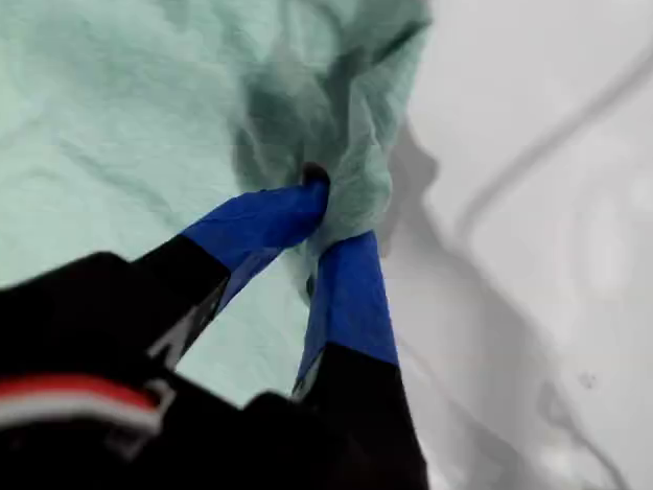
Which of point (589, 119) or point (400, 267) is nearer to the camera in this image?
point (589, 119)

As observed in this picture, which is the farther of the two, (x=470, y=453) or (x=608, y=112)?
(x=470, y=453)

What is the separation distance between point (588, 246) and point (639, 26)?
0.084m

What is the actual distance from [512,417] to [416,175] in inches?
5.14

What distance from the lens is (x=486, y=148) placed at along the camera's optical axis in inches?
8.63

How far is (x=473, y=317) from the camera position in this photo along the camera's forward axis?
249 millimetres

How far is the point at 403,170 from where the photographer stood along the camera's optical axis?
0.239m

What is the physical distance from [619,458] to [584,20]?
0.628ft

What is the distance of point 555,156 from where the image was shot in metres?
0.208

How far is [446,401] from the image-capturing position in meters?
0.272

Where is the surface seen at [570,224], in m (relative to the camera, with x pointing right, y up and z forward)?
(0.101, 0.009, 0.214)

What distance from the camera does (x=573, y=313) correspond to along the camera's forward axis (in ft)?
0.743

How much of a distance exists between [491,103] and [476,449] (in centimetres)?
17.8

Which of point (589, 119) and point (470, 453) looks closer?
point (589, 119)

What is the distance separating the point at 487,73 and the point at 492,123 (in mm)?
20

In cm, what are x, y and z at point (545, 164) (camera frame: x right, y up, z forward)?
(8.9, 3.3, 21.1)

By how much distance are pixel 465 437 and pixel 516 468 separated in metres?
0.028

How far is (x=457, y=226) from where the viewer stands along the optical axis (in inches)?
9.33

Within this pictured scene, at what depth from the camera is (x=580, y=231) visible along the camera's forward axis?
0.700ft

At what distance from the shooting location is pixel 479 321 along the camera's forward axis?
24.9cm

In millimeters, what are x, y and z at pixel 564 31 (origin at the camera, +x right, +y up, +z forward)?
(88, 79, 191)
